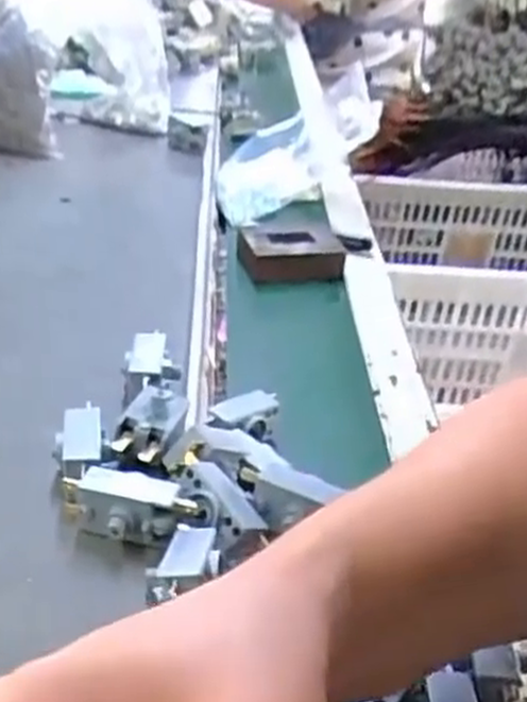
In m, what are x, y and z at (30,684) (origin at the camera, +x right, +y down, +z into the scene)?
(-0.046, 0.066, 0.156)

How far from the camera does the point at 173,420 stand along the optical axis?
1.476 ft

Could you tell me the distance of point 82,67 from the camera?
1.10m

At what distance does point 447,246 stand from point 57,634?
1215 mm

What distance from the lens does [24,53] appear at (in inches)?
32.28

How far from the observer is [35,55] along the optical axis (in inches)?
32.44

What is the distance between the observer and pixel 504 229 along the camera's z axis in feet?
4.77

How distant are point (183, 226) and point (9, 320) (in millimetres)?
210

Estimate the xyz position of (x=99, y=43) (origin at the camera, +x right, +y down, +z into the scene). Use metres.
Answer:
(-0.178, -0.320, 0.944)

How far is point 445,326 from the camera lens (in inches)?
45.45

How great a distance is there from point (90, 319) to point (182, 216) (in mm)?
187

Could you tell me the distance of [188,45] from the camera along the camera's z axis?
4.214 feet

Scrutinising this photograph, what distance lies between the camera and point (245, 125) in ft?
3.48

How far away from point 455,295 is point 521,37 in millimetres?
1774

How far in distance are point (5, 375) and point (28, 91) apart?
39.8 centimetres

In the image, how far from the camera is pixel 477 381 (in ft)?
3.84

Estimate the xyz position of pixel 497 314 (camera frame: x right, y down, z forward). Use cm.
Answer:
(29.1, -3.8, 115.1)

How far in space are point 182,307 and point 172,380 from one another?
14.8cm
